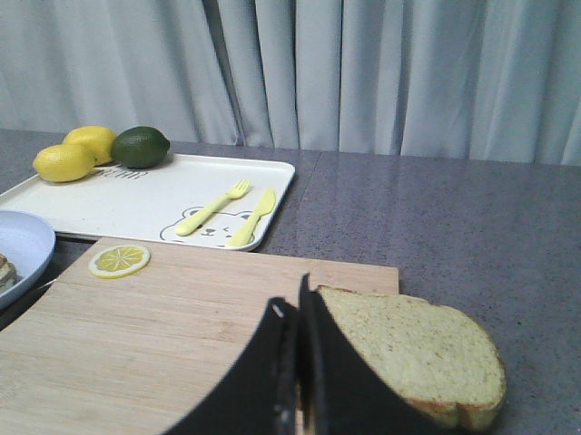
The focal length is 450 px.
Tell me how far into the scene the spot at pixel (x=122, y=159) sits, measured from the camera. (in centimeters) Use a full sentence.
From the viewpoint of this photo, the spot at pixel (x=122, y=159) is 70.0cm away.
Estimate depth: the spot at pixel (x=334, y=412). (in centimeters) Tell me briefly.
The depth of the spot at pixel (x=334, y=412) is 6.6cm.
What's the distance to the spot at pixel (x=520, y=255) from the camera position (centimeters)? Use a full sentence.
The camera is separated from the spot at pixel (x=520, y=255) by 49.6cm.
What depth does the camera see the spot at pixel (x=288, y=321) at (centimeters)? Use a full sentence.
The spot at pixel (x=288, y=321) appears at a camera distance of 9.7cm.
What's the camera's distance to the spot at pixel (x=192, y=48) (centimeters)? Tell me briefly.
The spot at pixel (x=192, y=48) sits 77.6cm from the camera.
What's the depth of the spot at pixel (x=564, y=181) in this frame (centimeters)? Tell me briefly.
The depth at the spot at pixel (x=564, y=181) is 67.3cm.
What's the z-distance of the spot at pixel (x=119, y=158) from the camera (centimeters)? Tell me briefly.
The spot at pixel (x=119, y=158) sits 70.2cm from the camera.
